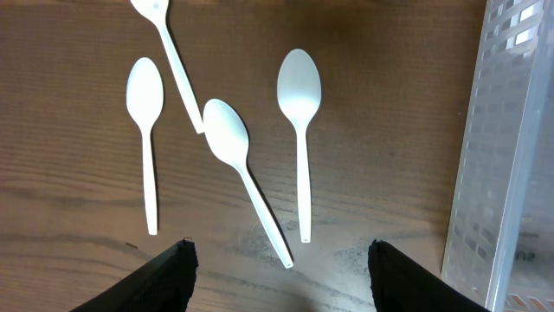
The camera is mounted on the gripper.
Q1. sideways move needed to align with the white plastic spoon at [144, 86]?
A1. Left by 12.4 centimeters.

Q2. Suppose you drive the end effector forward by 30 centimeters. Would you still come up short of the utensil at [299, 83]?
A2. No.

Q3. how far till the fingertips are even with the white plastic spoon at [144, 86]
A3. ~19.1 centimeters.

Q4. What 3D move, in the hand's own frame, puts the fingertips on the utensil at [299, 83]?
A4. Right by 1.7 centimeters, up by 2.2 centimeters and forward by 17.2 centimeters.

